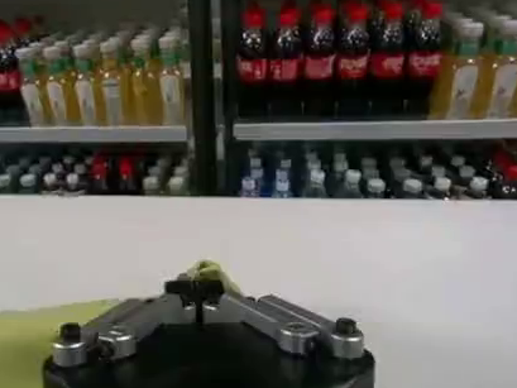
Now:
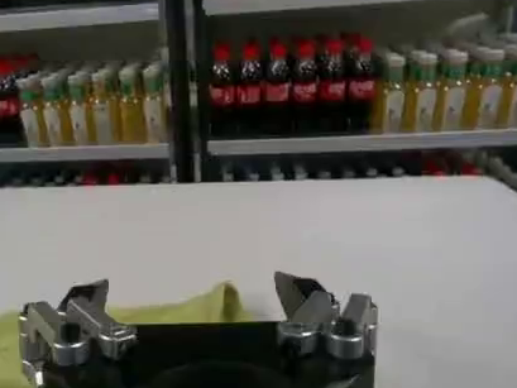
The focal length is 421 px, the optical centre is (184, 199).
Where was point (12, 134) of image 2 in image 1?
[13, 112]
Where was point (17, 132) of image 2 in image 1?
[18, 109]
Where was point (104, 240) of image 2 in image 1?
[86, 291]
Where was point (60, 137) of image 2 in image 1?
[65, 115]
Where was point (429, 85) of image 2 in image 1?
[512, 59]
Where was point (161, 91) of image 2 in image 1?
[180, 64]
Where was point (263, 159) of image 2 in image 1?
[297, 144]
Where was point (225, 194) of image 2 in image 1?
[253, 215]
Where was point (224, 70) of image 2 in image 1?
[255, 39]
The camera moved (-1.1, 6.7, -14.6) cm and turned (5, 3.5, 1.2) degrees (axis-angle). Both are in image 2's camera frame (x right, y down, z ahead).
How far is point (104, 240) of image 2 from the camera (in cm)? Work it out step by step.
In image 1: (86, 291)
Lens distortion: small
Corrected for the turn = (86, 291) rotated by (-5, -3.5, -1.2) degrees = (58, 335)
Shift in y = 335 - 240 = 95 px
Pixels from centre = 335 - 199 = 136 px
Depth = (focal length · move down - pixels from centre · move ahead) / shift = (421 · 6.7 - 136 · (-14.6)) / 95 = (2820.7 - (-1985.6)) / 95 = 4806.3 / 95 = 50.6 cm
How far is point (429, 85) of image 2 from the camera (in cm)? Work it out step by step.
In image 1: (512, 59)
Lens distortion: too large to triangulate
Estimated depth ≈ 103.9 cm
